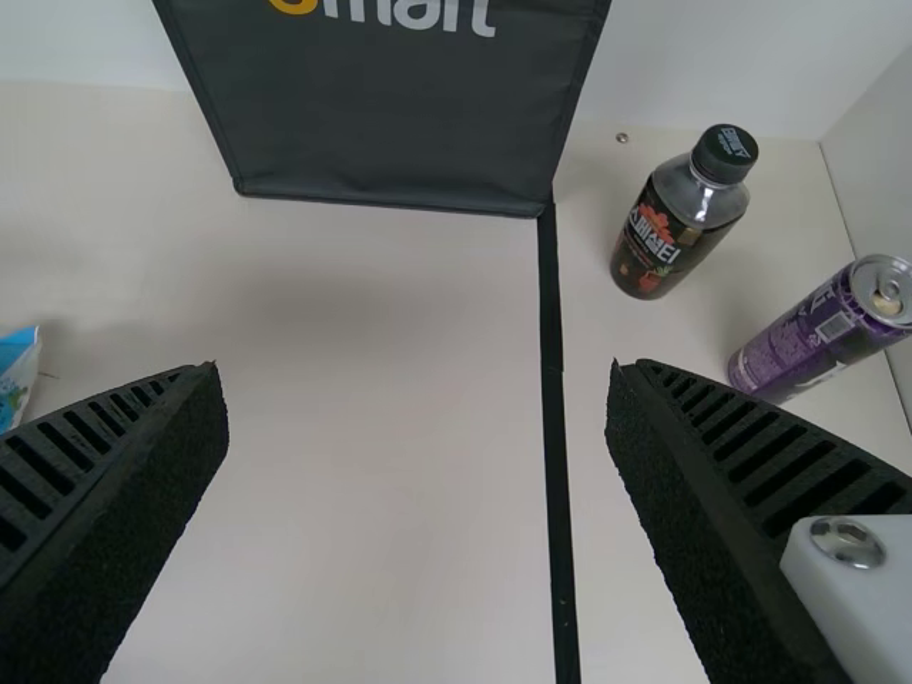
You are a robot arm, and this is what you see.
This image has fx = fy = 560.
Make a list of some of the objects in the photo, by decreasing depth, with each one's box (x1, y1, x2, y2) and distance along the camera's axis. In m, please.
1. black fabric bag: [154, 0, 610, 217], 0.429 m
2. blue plastic packet: [0, 326, 41, 433], 0.405 m
3. dark plastic bottle: [611, 124, 758, 299], 0.403 m
4. purple can: [728, 255, 912, 403], 0.347 m

